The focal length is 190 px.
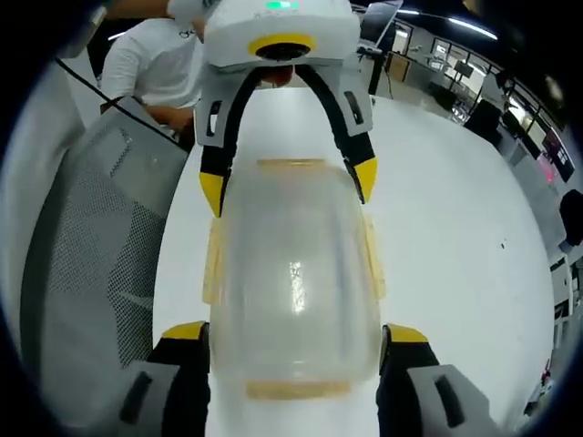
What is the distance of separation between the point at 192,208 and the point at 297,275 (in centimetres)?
15.9

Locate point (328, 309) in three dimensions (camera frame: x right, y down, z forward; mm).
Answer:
(30, 65, 147)

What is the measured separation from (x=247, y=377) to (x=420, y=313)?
0.19 metres

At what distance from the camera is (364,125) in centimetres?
12.1

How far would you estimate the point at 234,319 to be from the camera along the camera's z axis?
14.0cm

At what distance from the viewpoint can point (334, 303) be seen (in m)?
0.15

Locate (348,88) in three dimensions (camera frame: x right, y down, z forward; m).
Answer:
(0.040, -0.101, 0.104)

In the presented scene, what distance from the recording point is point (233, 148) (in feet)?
0.46

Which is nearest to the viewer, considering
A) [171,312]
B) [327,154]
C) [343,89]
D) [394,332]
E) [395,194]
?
[394,332]

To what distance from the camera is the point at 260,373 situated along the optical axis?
11.7cm

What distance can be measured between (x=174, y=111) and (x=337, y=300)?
27.87 inches

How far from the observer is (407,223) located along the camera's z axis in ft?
0.72

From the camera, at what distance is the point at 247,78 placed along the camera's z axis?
103 mm

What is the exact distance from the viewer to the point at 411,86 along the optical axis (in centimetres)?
271.1

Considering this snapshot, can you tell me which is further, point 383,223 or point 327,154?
point 327,154

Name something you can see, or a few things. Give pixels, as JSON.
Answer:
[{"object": "white shirt", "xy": [150, 64]}, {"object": "chair", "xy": [91, 246]}, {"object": "latches", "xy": [212, 259]}]

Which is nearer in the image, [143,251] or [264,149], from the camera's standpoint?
[143,251]

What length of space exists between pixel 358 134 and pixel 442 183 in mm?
264
